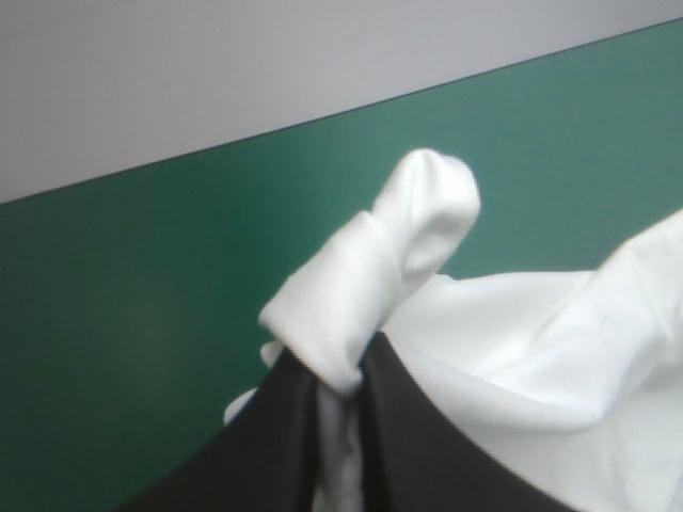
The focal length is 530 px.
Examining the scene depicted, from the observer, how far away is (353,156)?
0.477 m

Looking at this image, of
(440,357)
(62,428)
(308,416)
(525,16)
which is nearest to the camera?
(308,416)

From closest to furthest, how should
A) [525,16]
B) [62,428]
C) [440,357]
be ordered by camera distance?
1. [440,357]
2. [62,428]
3. [525,16]

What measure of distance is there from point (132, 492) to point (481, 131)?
38.8 cm

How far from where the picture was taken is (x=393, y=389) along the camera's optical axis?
0.292 ft

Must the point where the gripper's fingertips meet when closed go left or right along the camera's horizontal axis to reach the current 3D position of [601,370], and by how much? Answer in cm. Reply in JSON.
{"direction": "right", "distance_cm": 10.9}

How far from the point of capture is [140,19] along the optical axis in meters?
0.637

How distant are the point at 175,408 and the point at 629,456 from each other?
0.930ft

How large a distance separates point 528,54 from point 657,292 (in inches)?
13.51

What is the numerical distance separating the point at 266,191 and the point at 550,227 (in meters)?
0.238

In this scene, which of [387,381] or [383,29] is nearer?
[387,381]

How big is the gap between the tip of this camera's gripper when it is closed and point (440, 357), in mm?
108

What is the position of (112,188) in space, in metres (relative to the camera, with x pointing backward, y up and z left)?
(-0.501, 0.039, 0.212)

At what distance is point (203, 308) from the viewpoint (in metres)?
0.417

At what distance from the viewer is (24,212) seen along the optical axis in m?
0.501

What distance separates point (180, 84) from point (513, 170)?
1.156ft

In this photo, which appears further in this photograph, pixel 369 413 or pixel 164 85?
pixel 164 85

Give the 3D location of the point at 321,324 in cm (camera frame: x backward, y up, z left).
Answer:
(-10.1, -1.8, 0.3)

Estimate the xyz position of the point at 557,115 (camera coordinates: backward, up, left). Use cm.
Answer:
(-46.6, 10.0, -19.3)

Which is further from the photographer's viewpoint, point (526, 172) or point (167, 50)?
point (167, 50)

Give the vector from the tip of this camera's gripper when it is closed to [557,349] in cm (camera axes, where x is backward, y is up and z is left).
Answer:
(-10.1, -1.8, -9.0)

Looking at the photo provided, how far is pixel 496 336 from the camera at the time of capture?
8.73 inches

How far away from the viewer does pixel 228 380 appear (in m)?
0.382

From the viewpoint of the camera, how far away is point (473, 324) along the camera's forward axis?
221 millimetres

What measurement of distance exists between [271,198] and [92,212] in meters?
0.169

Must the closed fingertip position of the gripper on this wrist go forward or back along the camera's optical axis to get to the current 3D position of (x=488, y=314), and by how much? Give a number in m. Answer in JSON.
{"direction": "forward", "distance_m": 0.103}

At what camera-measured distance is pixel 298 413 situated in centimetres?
8.2
